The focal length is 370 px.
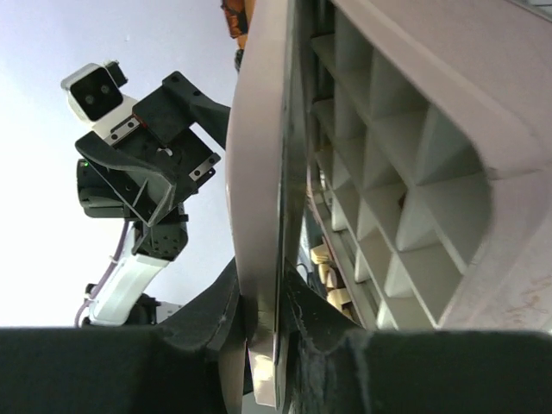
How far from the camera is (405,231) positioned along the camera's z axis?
0.522 ft

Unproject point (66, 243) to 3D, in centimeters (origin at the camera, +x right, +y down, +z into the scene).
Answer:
(-53.7, 9.4, 93.5)

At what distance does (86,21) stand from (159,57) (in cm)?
15.6

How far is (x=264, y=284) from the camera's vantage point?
9.5 cm

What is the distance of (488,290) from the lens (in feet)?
0.373

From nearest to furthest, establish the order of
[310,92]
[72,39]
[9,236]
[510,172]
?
[510,172] < [310,92] < [72,39] < [9,236]

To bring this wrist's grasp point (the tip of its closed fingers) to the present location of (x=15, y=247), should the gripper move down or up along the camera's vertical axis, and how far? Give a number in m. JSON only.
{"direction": "down", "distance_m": 0.083}

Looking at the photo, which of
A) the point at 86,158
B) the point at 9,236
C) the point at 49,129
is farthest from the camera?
the point at 9,236

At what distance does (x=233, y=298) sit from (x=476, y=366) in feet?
0.218

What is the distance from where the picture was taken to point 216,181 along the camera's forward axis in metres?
0.954

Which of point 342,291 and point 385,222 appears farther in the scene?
point 342,291

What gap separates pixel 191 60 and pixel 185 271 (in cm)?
55.3

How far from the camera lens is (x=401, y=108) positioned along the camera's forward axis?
16.3cm

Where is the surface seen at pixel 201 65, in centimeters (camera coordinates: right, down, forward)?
(-16.7, -31.8, 83.2)

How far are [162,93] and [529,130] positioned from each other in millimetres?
349

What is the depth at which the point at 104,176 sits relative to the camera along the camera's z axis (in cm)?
33.5

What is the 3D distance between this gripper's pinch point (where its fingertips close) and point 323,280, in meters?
0.471

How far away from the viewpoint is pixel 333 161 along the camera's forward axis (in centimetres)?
24.5

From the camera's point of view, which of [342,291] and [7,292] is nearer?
[342,291]

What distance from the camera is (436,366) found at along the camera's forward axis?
0.103ft

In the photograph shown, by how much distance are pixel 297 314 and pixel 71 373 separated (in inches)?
2.25

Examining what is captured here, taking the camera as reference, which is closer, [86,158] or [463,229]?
[463,229]

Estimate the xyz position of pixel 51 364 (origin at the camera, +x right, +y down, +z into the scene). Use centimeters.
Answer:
(-1.9, 1.3, 3.1)

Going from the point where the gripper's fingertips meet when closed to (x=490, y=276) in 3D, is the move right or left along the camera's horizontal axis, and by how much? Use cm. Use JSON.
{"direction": "right", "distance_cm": 6.6}

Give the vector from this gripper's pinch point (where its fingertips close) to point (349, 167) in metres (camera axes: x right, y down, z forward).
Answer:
(0.046, -0.042, 0.061)

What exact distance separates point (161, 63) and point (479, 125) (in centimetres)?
83.8

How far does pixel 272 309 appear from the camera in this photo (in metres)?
0.101
